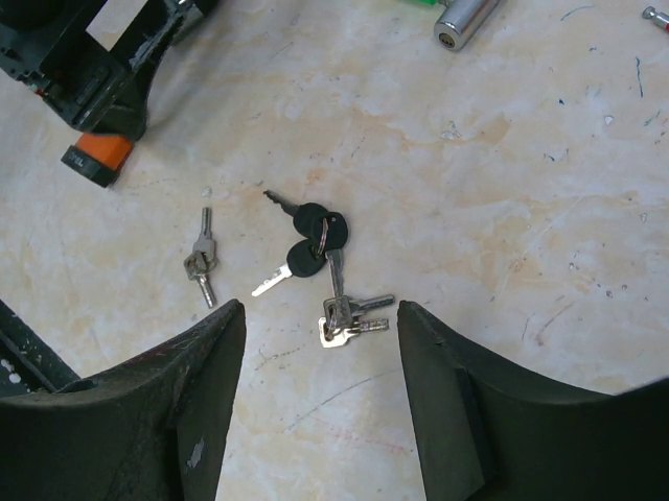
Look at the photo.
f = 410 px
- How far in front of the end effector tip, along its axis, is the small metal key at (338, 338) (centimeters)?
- 3.4 cm
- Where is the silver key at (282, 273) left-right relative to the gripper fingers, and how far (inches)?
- 1.1 in to the left
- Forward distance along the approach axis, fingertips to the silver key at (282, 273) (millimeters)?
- 77 mm
